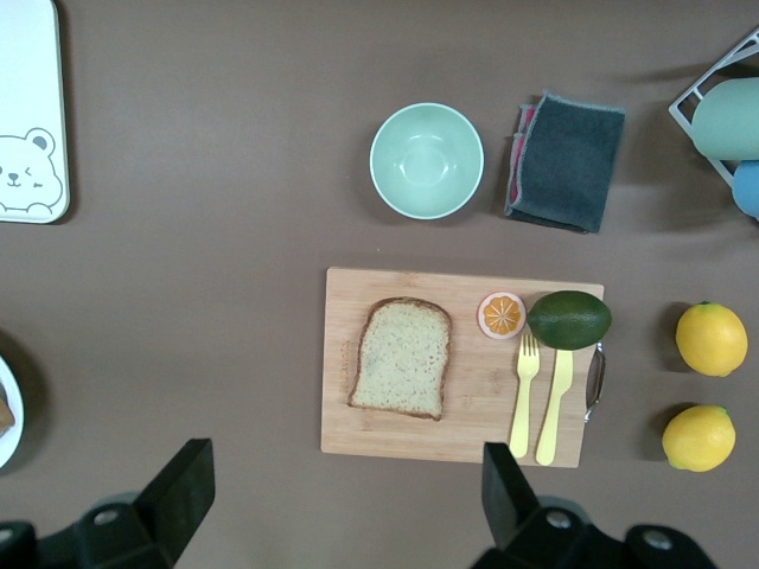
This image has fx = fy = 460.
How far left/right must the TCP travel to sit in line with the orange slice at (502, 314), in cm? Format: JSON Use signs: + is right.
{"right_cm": 15.6}
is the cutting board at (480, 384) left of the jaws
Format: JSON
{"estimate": false}
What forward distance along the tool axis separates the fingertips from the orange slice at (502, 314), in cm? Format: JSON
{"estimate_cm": 37.9}
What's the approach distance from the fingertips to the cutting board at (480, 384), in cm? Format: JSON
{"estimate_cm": 38.9}
